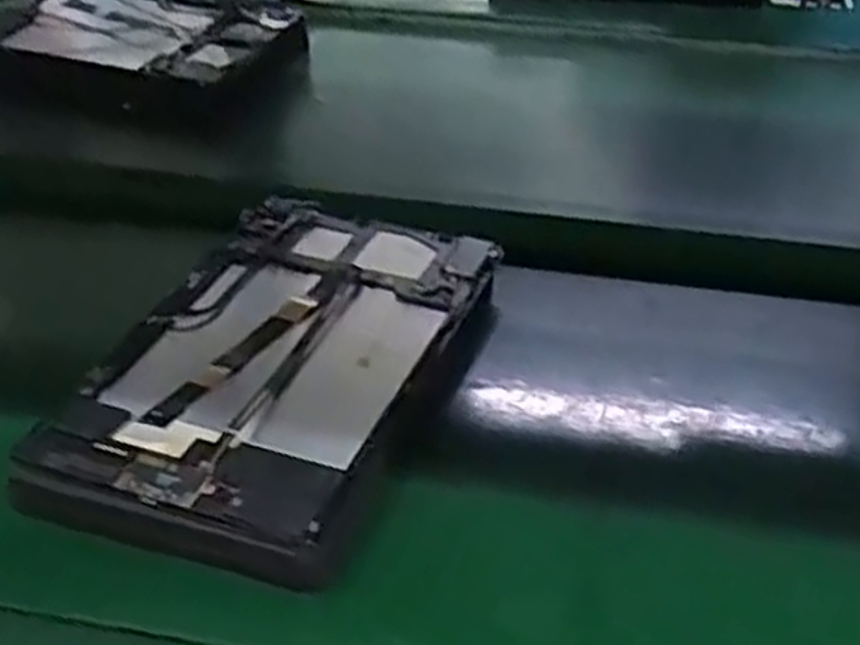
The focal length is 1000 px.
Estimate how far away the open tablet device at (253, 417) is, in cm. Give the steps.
Edge pixels: (12, 504), (500, 248)
Actual size ≈ 27.7 cm
Apparent size = √((500 − 12)² + (504 − 248)²) = 551 px
Distance from the camera = focal length × actual size / apparent size = 1000 × 27.7 / 551 = 50.3 cm
